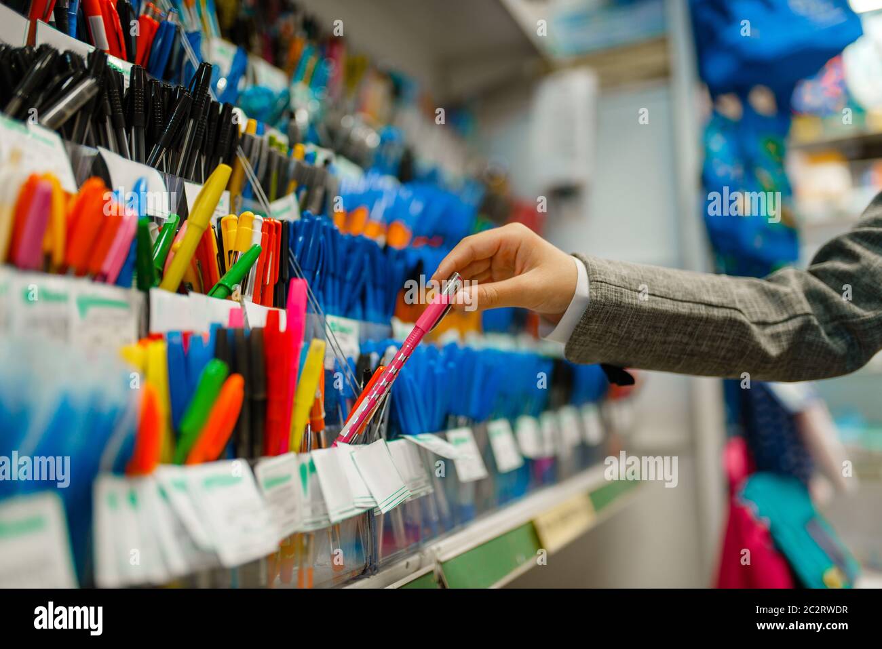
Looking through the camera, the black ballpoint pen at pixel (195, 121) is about 731 millimeters away.
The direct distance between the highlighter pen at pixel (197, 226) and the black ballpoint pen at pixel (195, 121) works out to 129 millimeters.
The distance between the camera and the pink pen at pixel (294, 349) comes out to 609 millimeters.
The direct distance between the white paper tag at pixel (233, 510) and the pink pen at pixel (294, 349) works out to 116 millimeters.
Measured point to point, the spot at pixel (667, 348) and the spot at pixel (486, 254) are 192 millimeters apart.
